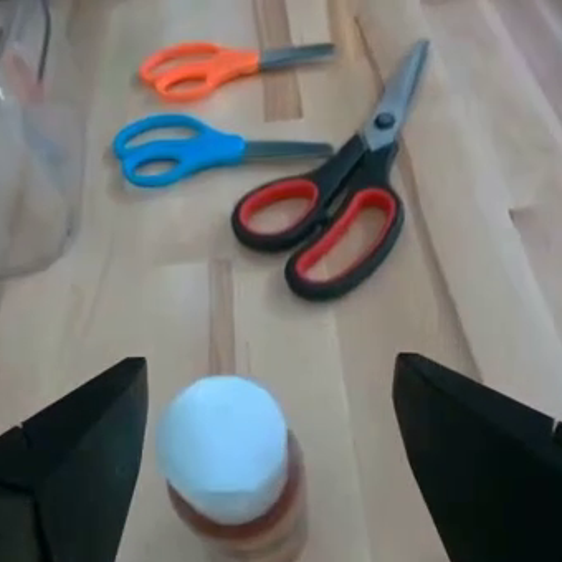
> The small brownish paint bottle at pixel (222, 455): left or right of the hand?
Left
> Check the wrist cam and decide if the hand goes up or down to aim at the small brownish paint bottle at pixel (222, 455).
Down
